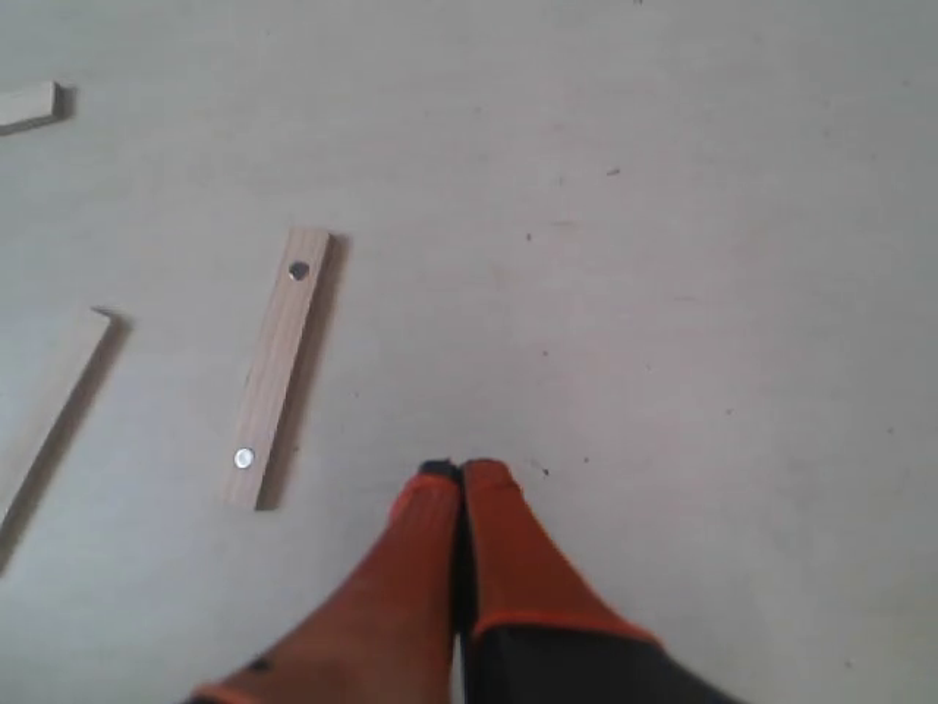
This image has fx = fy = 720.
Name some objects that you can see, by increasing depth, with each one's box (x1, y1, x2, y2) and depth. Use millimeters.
1. wooden block: [224, 229, 330, 509]; 281 mm
2. wooden block: [0, 309, 111, 544]; 299 mm

